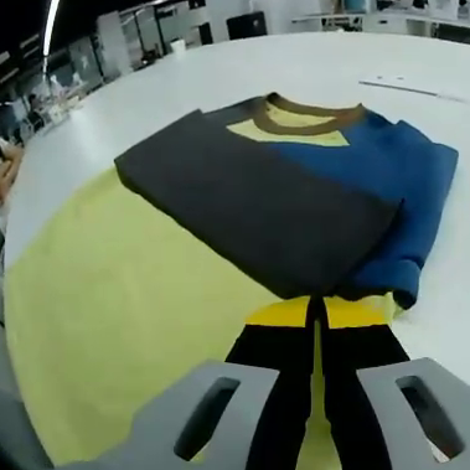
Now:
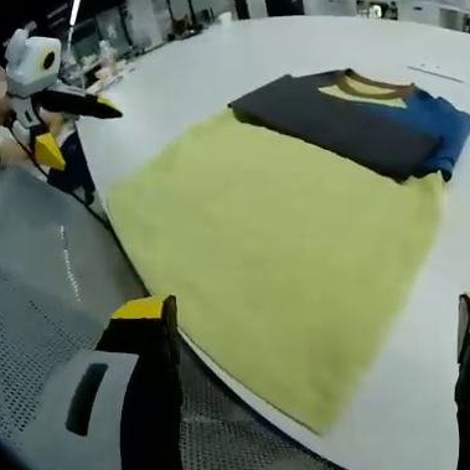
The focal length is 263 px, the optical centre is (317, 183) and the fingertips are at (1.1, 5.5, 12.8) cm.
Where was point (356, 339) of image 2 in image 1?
out of view
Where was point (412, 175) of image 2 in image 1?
[336, 294]
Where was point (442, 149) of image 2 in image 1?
[400, 233]
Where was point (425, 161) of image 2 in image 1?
[366, 266]
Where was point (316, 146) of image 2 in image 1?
[190, 234]
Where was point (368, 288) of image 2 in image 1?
out of view
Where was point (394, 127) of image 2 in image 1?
[316, 183]
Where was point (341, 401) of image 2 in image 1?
out of view
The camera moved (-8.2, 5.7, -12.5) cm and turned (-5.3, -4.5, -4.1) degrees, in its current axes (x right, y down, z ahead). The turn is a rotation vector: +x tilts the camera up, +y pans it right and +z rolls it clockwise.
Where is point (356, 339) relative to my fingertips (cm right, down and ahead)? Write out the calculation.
Match in image 1: out of view, so can't triangulate
Depth: about 15.1 cm
Right of the camera: about 2.6 cm
Down from the camera: about 10.3 cm
From the fingertips = (right, down, depth) - fingertips = (2.6, 10.3, 15.1) - (1.1, 5.5, 12.8) = (1.5, 4.8, 2.3) cm
Between the fingers? no
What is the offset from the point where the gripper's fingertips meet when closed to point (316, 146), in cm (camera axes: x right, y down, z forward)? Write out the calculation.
Match in image 1: (190, 234)
Lens distortion: too large to triangulate
Depth: about 30.9 cm
Right of the camera = (x - centre x) * depth / focal length = (316 - 317) * 30.9 / 263 = -0.1 cm
Down from the camera = (y - centre y) * depth / focal length = (146 - 183) * 30.9 / 263 = -4.3 cm
From the fingertips = (right, down, depth) - fingertips = (-0.1, -4.3, 30.9) - (1.1, 5.5, 12.8) = (-1.2, -9.8, 18.1) cm
Between the fingers? no
